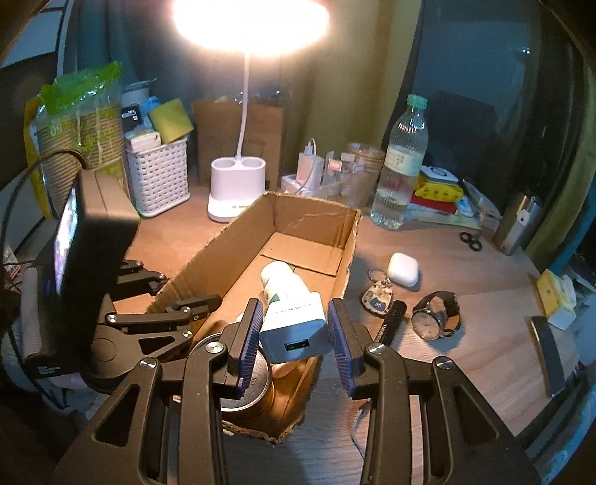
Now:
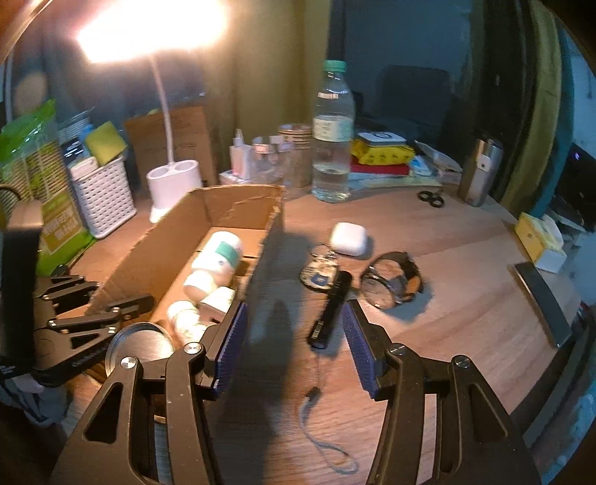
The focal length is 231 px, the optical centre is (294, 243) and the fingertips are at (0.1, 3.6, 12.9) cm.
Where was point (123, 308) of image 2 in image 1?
[193, 308]
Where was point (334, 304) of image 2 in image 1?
[391, 331]
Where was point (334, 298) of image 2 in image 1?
[391, 324]
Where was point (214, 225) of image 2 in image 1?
[278, 230]
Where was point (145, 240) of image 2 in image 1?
[219, 238]
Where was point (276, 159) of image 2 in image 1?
[347, 178]
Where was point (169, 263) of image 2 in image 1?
[235, 264]
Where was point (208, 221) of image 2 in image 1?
[274, 226]
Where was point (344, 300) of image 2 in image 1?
[398, 327]
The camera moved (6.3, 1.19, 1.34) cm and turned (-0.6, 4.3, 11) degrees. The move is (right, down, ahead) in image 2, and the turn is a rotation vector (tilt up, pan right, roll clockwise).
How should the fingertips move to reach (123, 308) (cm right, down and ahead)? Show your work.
In image 1: (193, 308)
Lens distortion: too large to triangulate
Estimated depth ≈ 15.5 cm
Right of the camera ≈ -14.9 cm
Down from the camera ≈ 5.6 cm
From the fingertips = (right, down, depth) − fingertips = (-14.9, 5.6, 15.5) − (0.1, 3.6, 12.9) = (-15.0, 2.0, 2.6) cm
Between the fingers? no
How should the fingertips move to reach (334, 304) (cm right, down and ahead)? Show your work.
In image 1: (391, 331)
Lens distortion: too large to triangulate
Estimated depth ≈ 20.9 cm
Right of the camera ≈ 3.7 cm
Down from the camera ≈ 5.7 cm
From the fingertips = (right, down, depth) − fingertips = (3.7, 5.7, 20.9) − (0.1, 3.6, 12.9) = (3.6, 2.1, 8.0) cm
Between the fingers? no
